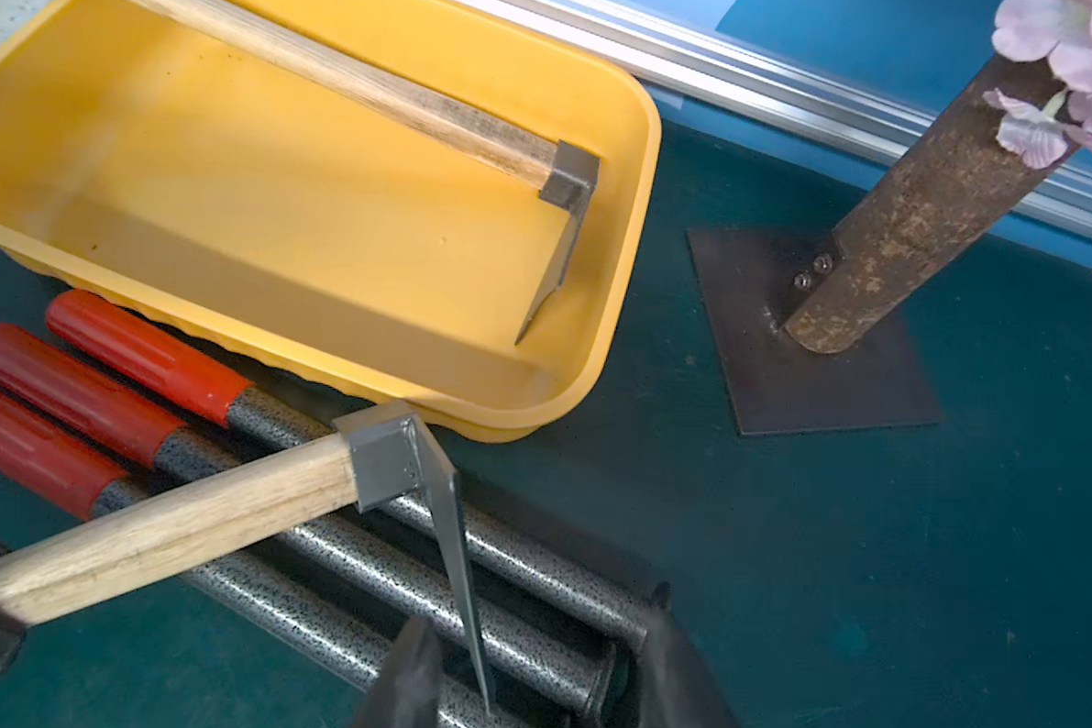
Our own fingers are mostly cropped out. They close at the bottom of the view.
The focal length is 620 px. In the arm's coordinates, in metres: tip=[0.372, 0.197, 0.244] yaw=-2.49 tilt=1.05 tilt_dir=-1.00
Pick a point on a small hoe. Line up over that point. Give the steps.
Small hoe: at (220, 512)
Where the gripper would land: (462, 725)
Offset right in the picture ≈ -0.087 m
Offset up in the picture ≈ 0.049 m
Picture right, in the arm's axes = (cos(yaw), sin(yaw)) = (cos(-2.49), sin(-2.49)) = (-0.795, -0.606)
Picture up, in the arm's axes = (-sin(yaw), cos(yaw)) = (0.606, -0.795)
Move = offset right × picture right + offset up × picture up = -0.087 × (-0.795, -0.606) + 0.049 × (0.606, -0.795) = (0.099, 0.014) m
New position = tip + move = (0.372, 0.197) + (0.099, 0.014) = (0.471, 0.211) m
Distance to move = √(0.099² + 0.014²) = 0.100 m
Already lined up (within 0.02 m)? 0.100 ≥ 0.02, so no
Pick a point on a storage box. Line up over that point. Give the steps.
Storage box: at (237, 211)
Where the gripper would land: (462, 725)
Offset right in the picture ≈ -0.163 m
Offset up in the picture ≈ 0.260 m
Picture right, in the arm's axes = (cos(yaw), sin(yaw)) = (cos(-2.49), sin(-2.49)) = (-0.795, -0.606)
Picture up, in the arm's axes = (-sin(yaw), cos(yaw)) = (0.606, -0.795)
Move = offset right × picture right + offset up × picture up = -0.163 × (-0.795, -0.606) + 0.260 × (0.606, -0.795) = (0.287, -0.108) m
New position = tip + move = (0.372, 0.197) + (0.287, -0.108) = (0.659, 0.089) m
Distance to move = √(0.287² + (-0.108)²) = 0.307 m
Already lined up (within 0.02 m)? 0.307 ≥ 0.02, so no
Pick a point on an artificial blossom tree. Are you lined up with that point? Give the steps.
Artificial blossom tree: at (914, 221)
Where the gripper would land: (462, 725)
Offset right in the picture ≈ 0.201 m
Offset up in the picture ≈ 0.199 m
Picture right, in the arm's axes = (cos(yaw), sin(yaw)) = (cos(-2.49), sin(-2.49)) = (-0.795, -0.606)
Picture up, in the arm's axes = (-sin(yaw), cos(yaw)) = (0.606, -0.795)
Move = offset right × picture right + offset up × picture up = 0.201 × (-0.795, -0.606) + 0.199 × (0.606, -0.795) = (-0.039, -0.280) m
New position = tip + move = (0.372, 0.197) + (-0.039, -0.280) = (0.333, -0.083) m
Distance to move = √((-0.039)² + (-0.280)²) = 0.283 m
Lined up (within 0.02 m)? 0.283 ≥ 0.02, so no
